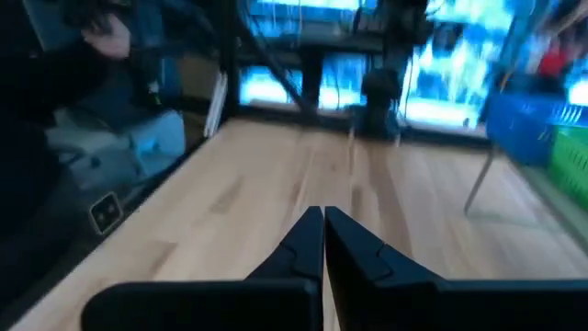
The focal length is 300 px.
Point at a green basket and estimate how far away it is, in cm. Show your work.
Position in the image: (568, 165)
Edges: (568, 128), (568, 194)
Apparent size = 194 - 128 = 66 px
Real size ≈ 6.9 cm
Depth = focal length · real size / apparent size = 300 · 6.9 / 66 = 31.4 cm
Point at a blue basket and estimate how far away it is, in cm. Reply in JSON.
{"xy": [525, 116], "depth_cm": 34.4}
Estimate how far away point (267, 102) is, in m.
0.831
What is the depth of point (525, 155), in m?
0.351
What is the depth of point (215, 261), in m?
0.369
